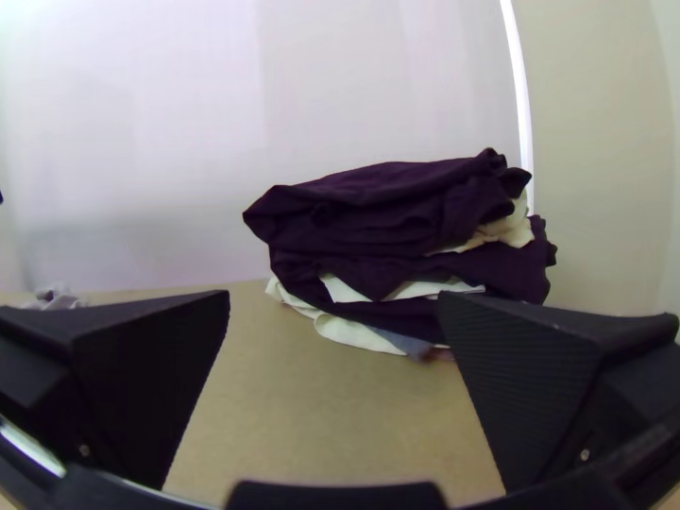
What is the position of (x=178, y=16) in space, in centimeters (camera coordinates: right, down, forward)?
(-33.3, -47.2, 46.4)

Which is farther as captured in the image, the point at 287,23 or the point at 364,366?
the point at 287,23

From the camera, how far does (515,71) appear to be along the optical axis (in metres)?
0.58

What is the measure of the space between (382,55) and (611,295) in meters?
0.65

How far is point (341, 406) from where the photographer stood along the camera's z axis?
10.21 inches

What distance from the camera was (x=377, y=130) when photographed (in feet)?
1.97

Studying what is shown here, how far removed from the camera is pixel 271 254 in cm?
40.6

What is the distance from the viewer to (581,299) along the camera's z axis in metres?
0.53

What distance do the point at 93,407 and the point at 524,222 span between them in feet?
1.06

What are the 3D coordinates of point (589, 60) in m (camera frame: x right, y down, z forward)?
(0.456, -0.330, 0.372)

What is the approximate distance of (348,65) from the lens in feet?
1.79

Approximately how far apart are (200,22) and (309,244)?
1.709 feet

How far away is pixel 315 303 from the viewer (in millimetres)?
384

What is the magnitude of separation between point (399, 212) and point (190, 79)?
1.689 ft

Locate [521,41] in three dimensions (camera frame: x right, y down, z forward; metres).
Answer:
(0.423, -0.474, 0.534)

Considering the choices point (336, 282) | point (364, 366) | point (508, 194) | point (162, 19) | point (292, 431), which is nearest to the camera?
point (292, 431)

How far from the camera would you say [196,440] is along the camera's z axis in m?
0.22

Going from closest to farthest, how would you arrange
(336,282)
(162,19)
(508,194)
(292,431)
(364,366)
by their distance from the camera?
(292,431)
(508,194)
(364,366)
(336,282)
(162,19)

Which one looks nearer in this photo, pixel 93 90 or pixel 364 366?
pixel 364 366

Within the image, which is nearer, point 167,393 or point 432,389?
point 167,393

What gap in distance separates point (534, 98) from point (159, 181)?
83.7 centimetres

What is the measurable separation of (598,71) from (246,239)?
757 mm

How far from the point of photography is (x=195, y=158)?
0.58 metres
